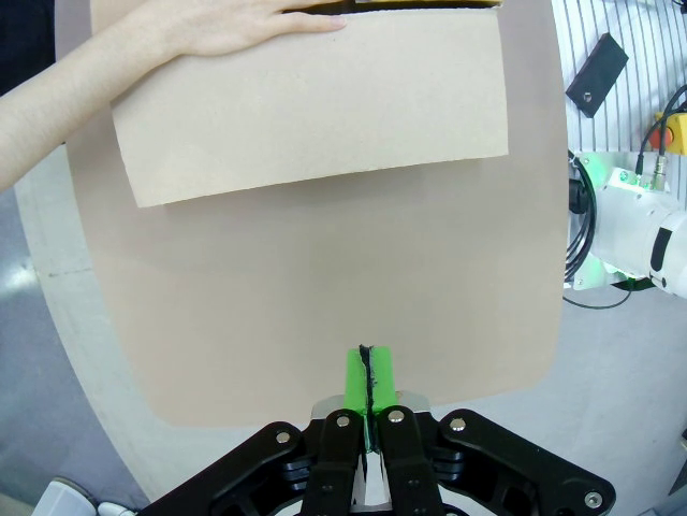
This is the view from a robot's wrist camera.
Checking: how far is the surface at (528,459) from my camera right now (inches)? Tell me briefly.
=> The surface at (528,459) sits about 4.1 in away.
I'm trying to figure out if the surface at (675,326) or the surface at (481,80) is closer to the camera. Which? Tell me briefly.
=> I'd say the surface at (481,80).
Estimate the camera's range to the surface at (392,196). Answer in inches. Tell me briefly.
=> It's 16.3 in away.
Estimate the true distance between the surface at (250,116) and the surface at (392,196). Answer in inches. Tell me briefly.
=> ~7.3 in
